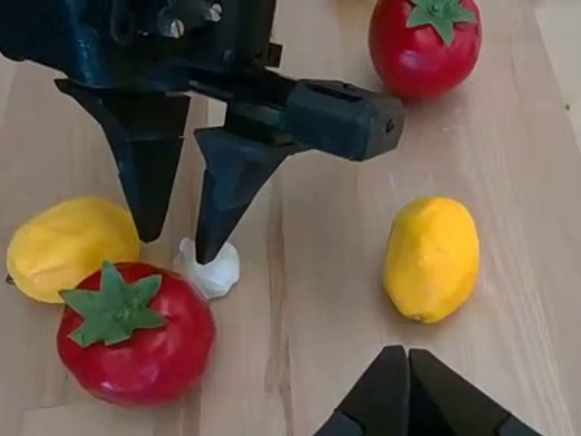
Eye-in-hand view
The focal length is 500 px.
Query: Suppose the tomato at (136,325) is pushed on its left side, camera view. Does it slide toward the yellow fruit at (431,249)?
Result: yes
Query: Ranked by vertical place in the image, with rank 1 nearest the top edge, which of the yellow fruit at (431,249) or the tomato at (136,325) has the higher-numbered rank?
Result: the tomato
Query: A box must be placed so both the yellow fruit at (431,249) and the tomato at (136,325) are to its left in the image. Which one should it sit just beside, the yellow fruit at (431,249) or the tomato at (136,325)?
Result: the yellow fruit
